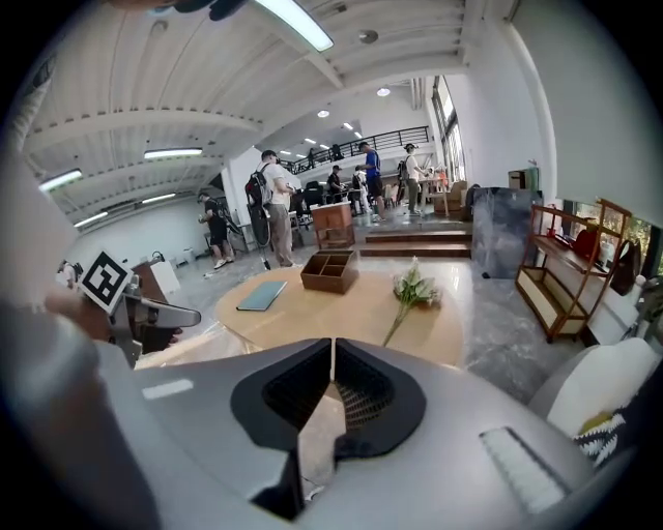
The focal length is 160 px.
As for the surface at (x=221, y=199) and the surface at (x=344, y=255), the farther away is the surface at (x=221, y=199).
As for the surface at (x=448, y=227) and the surface at (x=320, y=242), the farther away is the surface at (x=320, y=242).
As for the surface at (x=369, y=256) and the surface at (x=215, y=243), the farther away is the surface at (x=215, y=243).
